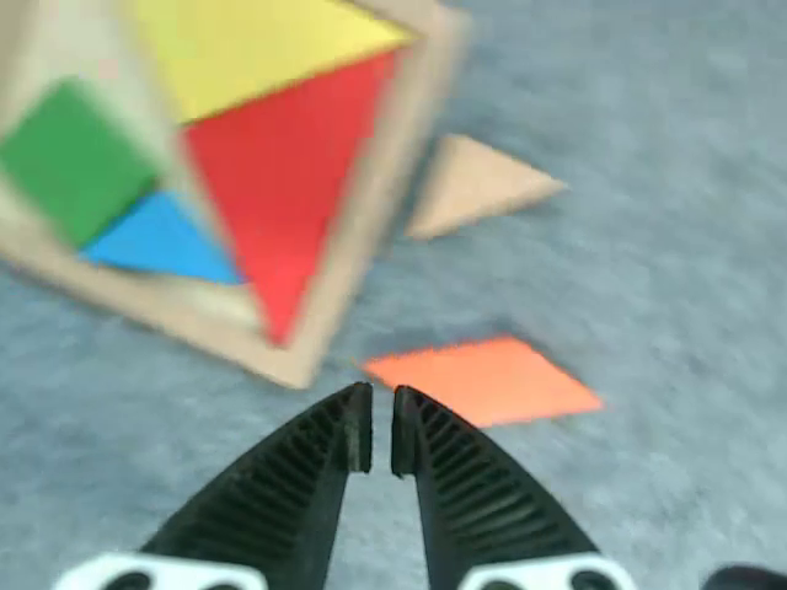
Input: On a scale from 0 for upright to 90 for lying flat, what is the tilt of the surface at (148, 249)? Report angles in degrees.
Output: 88
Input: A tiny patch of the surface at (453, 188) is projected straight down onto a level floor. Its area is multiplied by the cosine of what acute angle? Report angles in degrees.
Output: 1
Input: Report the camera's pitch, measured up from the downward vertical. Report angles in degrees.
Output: 11
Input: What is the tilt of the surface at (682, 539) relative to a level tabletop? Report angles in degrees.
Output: 0
